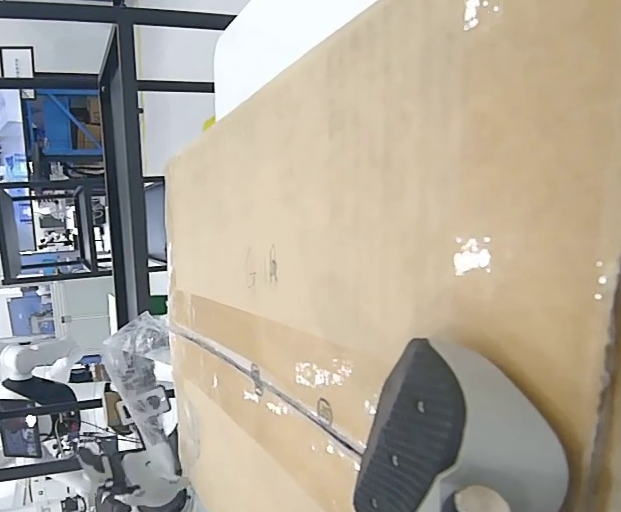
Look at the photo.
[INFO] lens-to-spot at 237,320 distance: 232 millimetres
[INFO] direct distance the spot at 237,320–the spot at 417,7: 155 millimetres
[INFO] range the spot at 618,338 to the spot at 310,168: 99 millimetres
